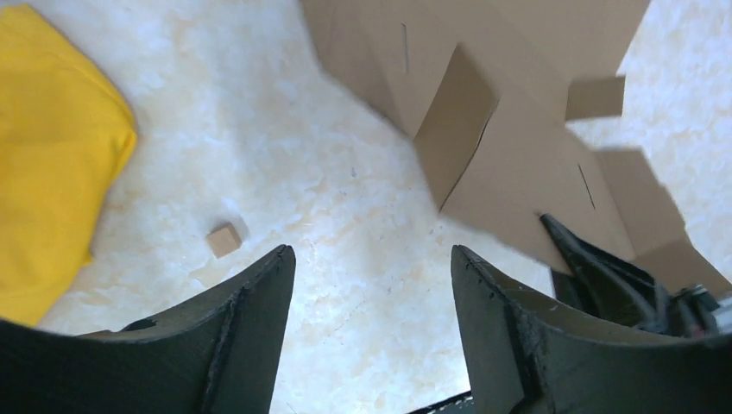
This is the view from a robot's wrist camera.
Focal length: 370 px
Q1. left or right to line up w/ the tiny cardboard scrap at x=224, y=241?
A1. left

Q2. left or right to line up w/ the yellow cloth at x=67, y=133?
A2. left

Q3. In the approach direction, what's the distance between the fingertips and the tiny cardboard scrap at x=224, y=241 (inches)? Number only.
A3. 5.2

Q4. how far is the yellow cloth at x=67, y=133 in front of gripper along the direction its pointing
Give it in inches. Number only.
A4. 6.8

